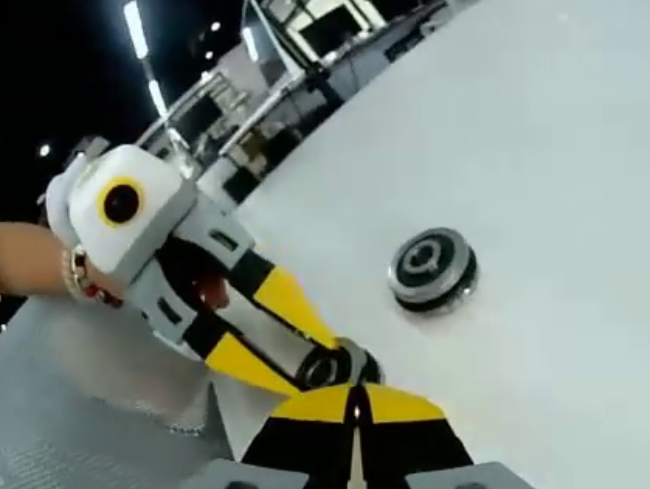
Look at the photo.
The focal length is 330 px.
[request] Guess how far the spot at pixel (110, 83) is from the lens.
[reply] 306cm
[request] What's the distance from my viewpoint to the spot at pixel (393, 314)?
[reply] 16cm
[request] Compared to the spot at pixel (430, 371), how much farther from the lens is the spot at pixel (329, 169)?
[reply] 28cm
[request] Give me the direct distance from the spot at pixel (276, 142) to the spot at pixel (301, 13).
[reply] 200cm
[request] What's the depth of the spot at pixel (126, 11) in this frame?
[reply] 179cm
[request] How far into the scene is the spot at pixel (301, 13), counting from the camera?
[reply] 382cm
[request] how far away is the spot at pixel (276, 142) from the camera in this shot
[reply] 393cm
